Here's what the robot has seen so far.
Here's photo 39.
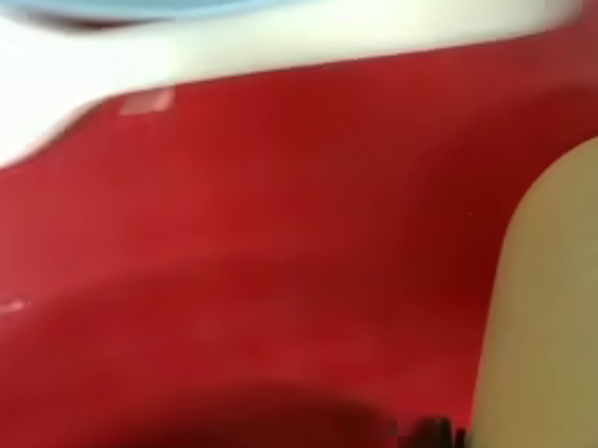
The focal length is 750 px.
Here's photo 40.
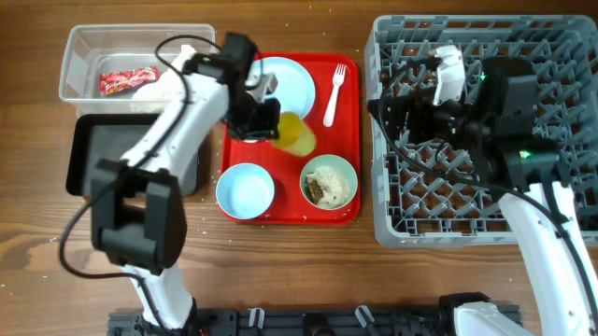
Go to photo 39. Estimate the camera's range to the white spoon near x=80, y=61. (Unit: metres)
0.146
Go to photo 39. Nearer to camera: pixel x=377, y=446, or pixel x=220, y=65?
pixel x=220, y=65
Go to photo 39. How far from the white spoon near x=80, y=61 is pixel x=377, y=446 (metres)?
0.133
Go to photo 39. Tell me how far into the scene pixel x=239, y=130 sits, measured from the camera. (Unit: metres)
0.168
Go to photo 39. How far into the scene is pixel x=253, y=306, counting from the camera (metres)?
0.188
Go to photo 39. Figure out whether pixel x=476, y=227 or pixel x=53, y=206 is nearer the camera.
pixel x=53, y=206
